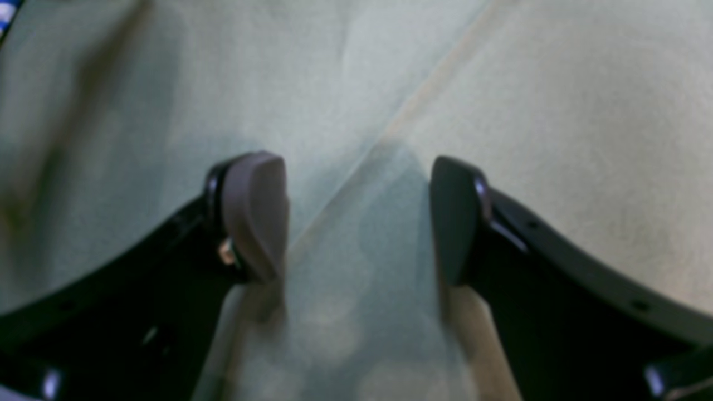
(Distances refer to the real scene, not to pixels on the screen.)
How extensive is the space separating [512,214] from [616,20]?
0.425ft

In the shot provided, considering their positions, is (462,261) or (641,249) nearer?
(462,261)

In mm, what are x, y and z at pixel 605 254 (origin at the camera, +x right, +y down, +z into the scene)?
(93, 20, 114)

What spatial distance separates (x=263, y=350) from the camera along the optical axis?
11.9 centimetres

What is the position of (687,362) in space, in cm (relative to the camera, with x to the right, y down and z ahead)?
(4.6, 2.2, 4.1)

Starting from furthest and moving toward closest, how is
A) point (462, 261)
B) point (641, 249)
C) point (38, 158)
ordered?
point (38, 158) > point (641, 249) > point (462, 261)

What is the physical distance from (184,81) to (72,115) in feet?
0.188

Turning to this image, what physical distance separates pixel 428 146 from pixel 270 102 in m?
0.075

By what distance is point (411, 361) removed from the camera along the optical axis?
115 mm

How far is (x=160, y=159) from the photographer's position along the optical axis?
14.1 centimetres

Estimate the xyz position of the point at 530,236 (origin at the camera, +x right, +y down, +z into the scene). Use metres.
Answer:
(0.038, 0.008, 0.068)

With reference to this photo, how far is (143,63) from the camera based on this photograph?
5.85 inches

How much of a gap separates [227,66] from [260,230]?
10.1cm

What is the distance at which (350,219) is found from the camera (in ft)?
0.418

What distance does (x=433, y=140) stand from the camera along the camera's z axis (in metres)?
0.130

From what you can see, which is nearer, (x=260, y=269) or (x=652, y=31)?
(x=260, y=269)

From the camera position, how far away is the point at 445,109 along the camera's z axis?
0.434 ft

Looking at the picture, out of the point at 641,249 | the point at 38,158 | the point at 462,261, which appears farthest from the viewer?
the point at 38,158

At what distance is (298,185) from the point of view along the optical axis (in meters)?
0.132

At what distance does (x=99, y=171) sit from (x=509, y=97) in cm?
18.8

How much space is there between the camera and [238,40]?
14.7 centimetres

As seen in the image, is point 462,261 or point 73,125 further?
point 73,125

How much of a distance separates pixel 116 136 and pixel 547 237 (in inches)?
7.01
